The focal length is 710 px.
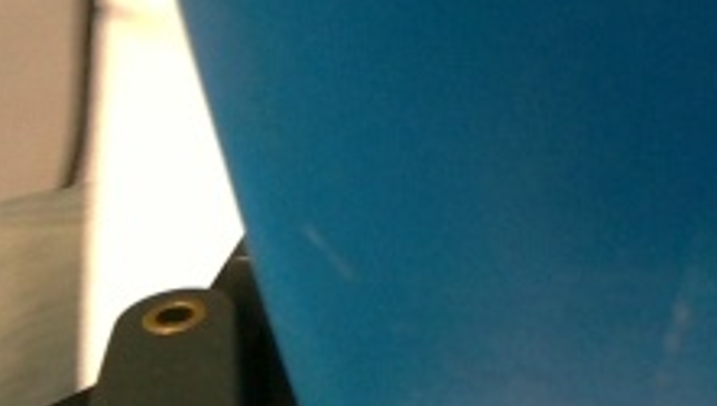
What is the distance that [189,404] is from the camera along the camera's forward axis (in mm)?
70

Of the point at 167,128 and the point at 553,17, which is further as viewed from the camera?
the point at 167,128

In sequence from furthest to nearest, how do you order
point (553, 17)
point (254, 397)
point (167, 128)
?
point (167, 128), point (254, 397), point (553, 17)

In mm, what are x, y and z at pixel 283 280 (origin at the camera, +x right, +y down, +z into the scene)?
(-6, 6, 61)

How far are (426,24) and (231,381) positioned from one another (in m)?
0.046

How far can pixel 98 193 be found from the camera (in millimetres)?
312

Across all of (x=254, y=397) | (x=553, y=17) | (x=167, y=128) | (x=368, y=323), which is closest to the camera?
(x=553, y=17)

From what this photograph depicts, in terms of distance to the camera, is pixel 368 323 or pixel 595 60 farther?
pixel 368 323

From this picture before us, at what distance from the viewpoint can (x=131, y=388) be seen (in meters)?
0.072

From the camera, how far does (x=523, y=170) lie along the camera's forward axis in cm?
4.3

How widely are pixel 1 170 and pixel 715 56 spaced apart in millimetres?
1336

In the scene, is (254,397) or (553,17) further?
(254,397)

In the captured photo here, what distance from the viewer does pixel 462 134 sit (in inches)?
1.68

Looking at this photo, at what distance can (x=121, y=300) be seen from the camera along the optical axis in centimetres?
27.6

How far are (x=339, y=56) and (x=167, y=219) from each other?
0.270m

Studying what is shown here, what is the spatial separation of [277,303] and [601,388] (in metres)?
0.029

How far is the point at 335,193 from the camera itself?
49 millimetres

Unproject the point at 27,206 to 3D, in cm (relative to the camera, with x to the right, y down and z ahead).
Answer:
(-19.7, 0.1, 45.9)

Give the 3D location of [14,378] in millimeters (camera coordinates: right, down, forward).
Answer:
(-183, 93, 417)

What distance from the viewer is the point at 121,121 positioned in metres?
0.340

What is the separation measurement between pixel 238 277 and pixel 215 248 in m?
0.203

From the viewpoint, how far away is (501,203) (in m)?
0.045
